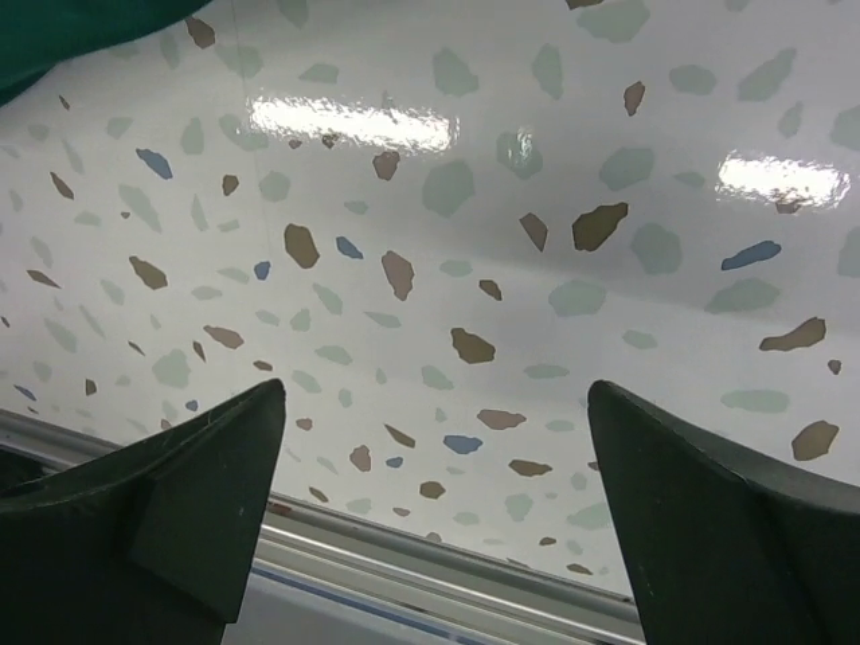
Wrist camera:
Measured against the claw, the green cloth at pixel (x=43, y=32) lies left.
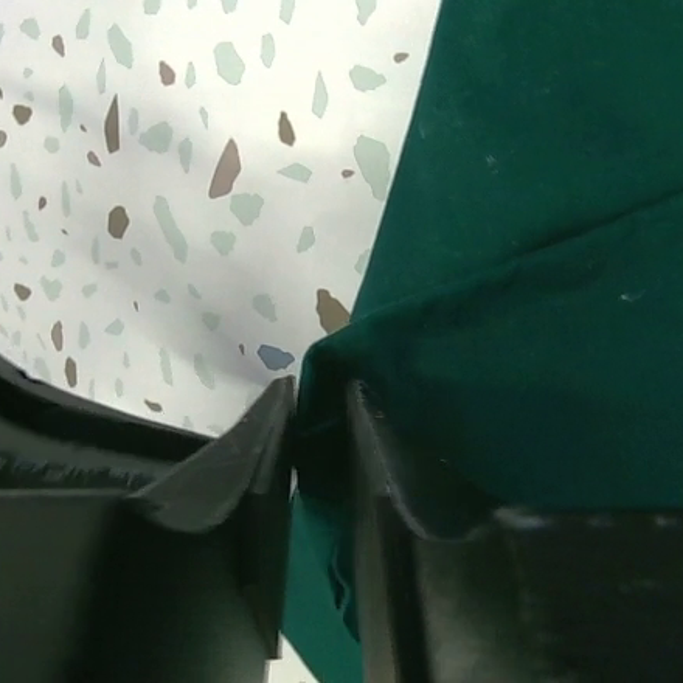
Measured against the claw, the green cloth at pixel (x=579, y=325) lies right.
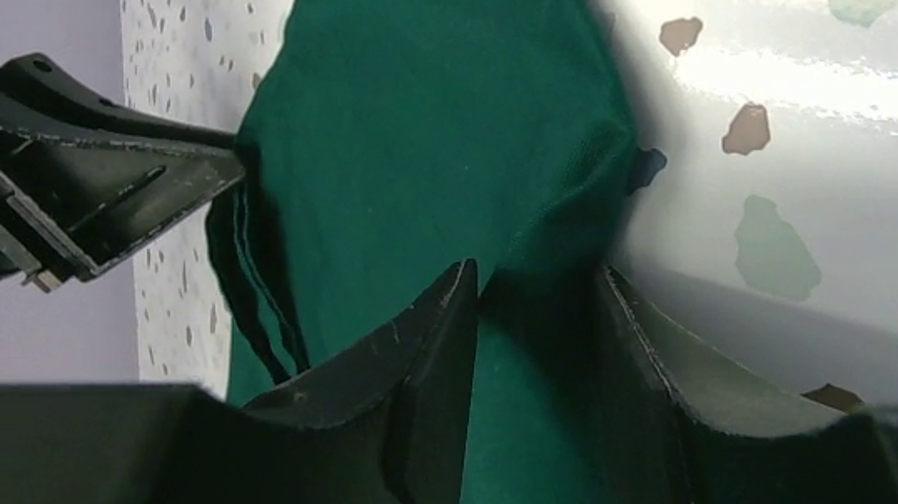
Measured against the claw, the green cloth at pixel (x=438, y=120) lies left.
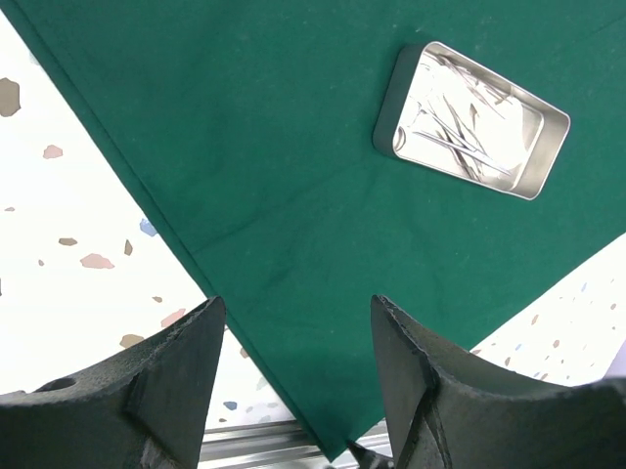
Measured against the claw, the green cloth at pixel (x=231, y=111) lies left.
